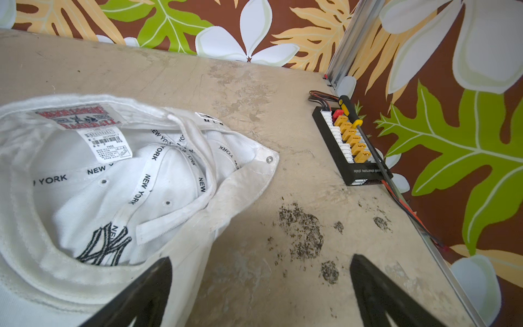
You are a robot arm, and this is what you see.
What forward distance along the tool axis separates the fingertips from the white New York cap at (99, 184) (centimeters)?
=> approx. 7.8 centimetres
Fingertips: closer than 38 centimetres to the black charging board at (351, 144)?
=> yes
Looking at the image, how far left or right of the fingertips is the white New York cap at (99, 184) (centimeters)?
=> left: 14.9 centimetres
